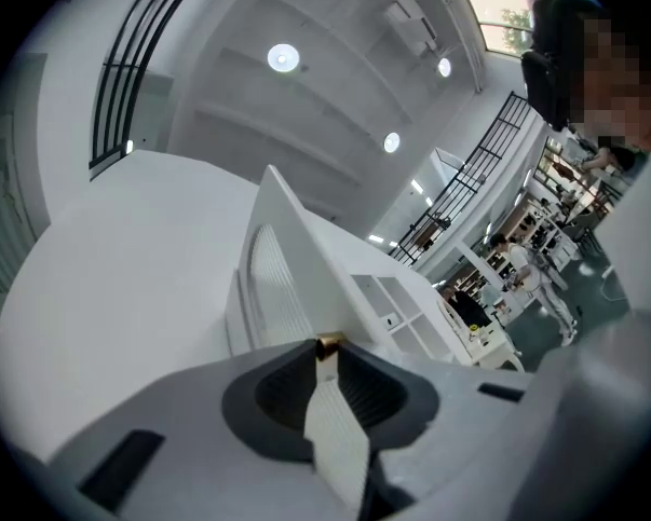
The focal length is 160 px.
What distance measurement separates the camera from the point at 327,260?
5.54 inches

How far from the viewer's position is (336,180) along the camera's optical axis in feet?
16.844

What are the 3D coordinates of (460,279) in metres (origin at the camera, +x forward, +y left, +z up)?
(6.198, -6.210, -0.894)

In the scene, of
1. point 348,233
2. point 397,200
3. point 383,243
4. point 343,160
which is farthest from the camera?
point 383,243

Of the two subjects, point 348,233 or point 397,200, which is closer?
point 348,233

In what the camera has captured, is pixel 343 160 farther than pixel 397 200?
No

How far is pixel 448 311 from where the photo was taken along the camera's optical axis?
1.944m

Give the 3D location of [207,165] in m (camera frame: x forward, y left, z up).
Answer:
(1.404, 1.277, 1.031)

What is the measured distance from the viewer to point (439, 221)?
408.1cm

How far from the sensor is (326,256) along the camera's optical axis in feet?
0.467

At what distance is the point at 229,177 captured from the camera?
4.786 feet

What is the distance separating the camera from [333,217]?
20.027 ft

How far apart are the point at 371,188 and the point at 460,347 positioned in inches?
222.35

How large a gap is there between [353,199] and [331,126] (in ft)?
8.784

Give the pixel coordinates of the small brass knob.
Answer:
[327, 340]

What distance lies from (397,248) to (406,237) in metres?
0.458

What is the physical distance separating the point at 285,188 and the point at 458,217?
4.936 meters

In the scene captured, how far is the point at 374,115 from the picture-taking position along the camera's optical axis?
12.625 feet
